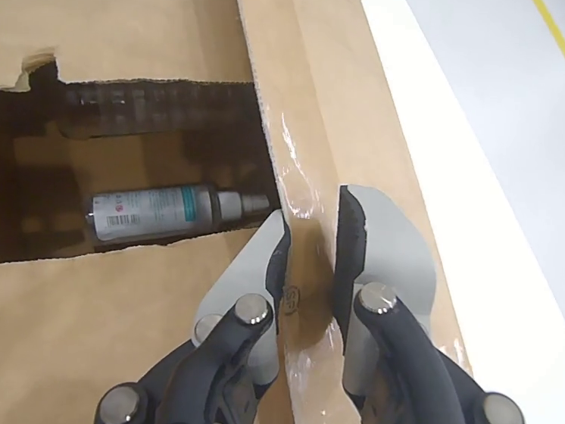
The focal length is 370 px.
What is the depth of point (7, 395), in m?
0.130
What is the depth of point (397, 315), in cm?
8.0
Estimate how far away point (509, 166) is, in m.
1.427
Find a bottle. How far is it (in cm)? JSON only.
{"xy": [192, 210], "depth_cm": 28.0}
